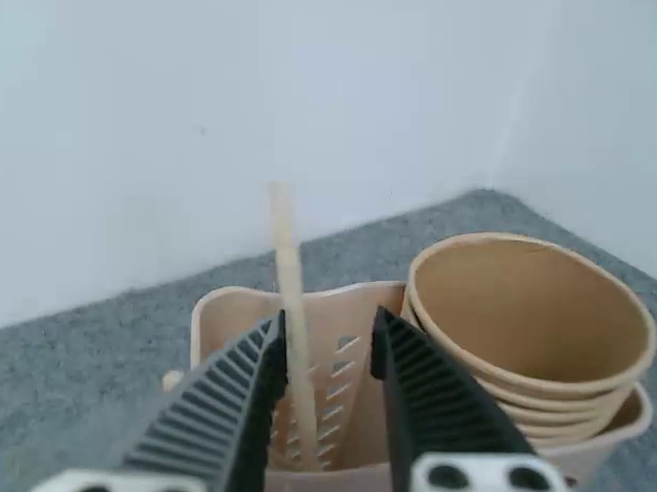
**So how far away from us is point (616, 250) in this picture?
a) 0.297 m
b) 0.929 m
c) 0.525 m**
c

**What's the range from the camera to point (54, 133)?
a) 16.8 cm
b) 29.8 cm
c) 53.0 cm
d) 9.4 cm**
b

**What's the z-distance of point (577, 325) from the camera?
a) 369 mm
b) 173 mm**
b

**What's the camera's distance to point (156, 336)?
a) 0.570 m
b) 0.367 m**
b

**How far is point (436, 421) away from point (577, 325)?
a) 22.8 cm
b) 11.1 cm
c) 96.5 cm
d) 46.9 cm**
b

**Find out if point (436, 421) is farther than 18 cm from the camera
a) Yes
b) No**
b

